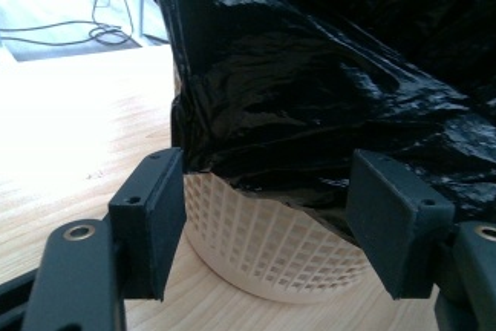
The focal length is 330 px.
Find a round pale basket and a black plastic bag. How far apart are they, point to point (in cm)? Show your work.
Round pale basket: at (265, 245), depth ≈ 20.8 cm
Black plastic bag: at (300, 92), depth ≈ 11.9 cm
Offset in the image plane ≈ 7.2 cm
Depth offset = 20.8 - 11.9 = 8.9 cm
Total distance = √(offset in the image plane² + depth offset²) = √(7.2² + 8.9²) = 11.4 cm
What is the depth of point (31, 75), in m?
0.409
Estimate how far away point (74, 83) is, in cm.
41.7
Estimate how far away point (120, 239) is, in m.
0.079
